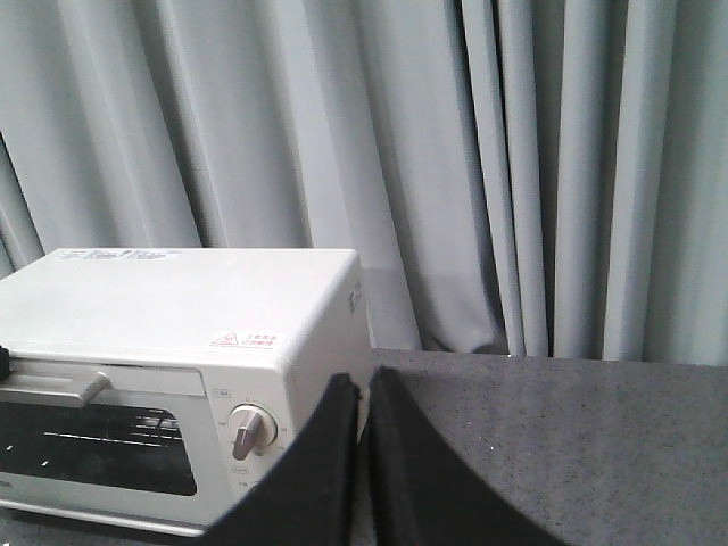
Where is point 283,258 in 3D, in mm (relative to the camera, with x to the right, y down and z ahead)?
(-84, -2, 548)

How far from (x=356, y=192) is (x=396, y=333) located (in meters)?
0.20

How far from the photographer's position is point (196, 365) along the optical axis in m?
0.39

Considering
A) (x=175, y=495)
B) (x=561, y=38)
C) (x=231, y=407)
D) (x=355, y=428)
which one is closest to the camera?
(x=355, y=428)

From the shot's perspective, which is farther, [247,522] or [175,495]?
[175,495]

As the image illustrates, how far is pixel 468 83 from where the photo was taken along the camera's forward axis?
62.7 cm

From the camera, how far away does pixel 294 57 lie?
2.047 feet

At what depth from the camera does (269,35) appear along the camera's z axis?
64.9cm

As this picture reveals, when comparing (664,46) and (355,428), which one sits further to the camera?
(664,46)

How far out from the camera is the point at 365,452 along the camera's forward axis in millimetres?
104

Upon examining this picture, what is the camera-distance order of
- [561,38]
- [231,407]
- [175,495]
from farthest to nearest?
[561,38] → [175,495] → [231,407]

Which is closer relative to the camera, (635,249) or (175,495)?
(175,495)

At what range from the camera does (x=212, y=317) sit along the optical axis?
0.45 meters

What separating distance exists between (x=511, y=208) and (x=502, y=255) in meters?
0.06

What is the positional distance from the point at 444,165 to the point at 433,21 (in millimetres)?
159

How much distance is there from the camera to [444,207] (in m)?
0.69

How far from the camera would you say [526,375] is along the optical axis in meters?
0.66

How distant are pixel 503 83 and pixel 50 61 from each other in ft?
1.90

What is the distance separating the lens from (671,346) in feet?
2.27

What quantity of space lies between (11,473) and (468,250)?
527 mm

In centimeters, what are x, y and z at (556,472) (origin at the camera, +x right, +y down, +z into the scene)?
(17.5, 19.7, 52.3)

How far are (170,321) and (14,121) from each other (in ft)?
1.61

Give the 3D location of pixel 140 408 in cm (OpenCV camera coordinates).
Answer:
(-17.5, 11.4, 43.1)
